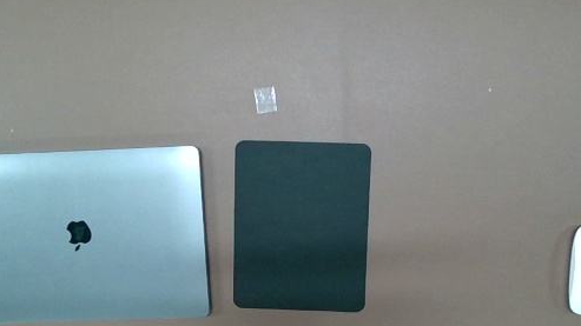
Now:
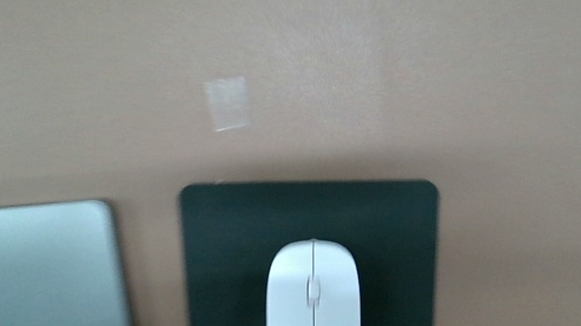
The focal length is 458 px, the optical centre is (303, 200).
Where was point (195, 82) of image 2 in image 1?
[248, 88]
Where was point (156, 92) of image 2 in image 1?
[227, 92]
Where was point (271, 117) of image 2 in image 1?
[287, 107]
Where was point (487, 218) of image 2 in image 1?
[400, 166]
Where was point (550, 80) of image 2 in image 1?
[431, 94]
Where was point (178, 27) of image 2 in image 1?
[242, 60]
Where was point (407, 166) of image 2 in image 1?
[357, 135]
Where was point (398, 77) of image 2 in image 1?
[353, 89]
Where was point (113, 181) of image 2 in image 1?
[200, 138]
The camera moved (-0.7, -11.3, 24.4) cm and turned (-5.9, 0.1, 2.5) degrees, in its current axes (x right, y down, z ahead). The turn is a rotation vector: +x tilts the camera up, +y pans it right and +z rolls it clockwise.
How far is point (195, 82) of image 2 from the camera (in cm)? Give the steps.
Same point in image 1: (248, 88)
Lens distortion: small
With the camera's turn undone = (248, 88) rotated by (5.9, -0.1, -2.5) degrees = (239, 39)
Parallax in x = 239 − 195 = 44 px
Pixels from centre = 239 − 303 = -64 px
Depth = (focal length × move right − pixels from centre × move ahead) ÷ parallax = (458 × (-0.7) − (-64) × 24.4) ÷ 44 = (-320.6 − (-1561.6)) ÷ 44 = 1241 ÷ 44 = 28.2 cm
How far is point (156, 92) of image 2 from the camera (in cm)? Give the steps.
Same point in image 1: (227, 92)
Lens distortion: small
With the camera's turn undone = (227, 92) rotated by (5.9, -0.1, -2.5) degrees = (218, 44)
Parallax in x = 218 − 156 = 62 px
Pixels from centre = 218 − 303 = -85 px
Depth = (focal length × move right − pixels from centre × move ahead) ÷ parallax = (458 × (-0.7) − (-85) × 24.4) ÷ 62 = (-320.6 − (-2074)) ÷ 62 = 1753.4 ÷ 62 = 28.3 cm
